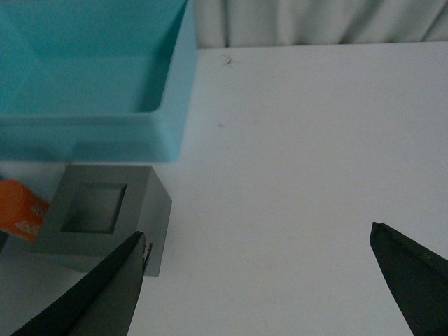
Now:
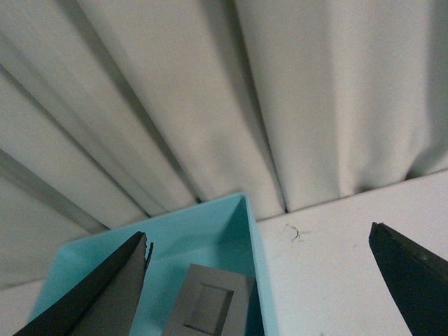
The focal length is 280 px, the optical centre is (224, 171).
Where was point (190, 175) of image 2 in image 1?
out of view
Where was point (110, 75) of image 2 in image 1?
out of view
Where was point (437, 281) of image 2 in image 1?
on the gripper
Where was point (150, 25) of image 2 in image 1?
out of view
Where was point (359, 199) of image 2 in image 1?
[291, 49]
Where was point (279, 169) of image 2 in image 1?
out of view
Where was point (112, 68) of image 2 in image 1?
out of view
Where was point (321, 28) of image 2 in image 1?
out of view
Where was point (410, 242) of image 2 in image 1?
on the gripper
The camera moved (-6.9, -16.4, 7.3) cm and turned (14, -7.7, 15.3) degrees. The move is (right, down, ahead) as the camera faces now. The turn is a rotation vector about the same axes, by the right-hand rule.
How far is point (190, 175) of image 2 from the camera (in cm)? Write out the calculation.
Match in image 1: out of view, so can't triangulate
Depth by eye ≈ 35.6 cm
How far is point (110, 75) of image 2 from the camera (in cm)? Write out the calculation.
Match in image 1: out of view, so can't triangulate
Depth by eye ≈ 26.0 cm
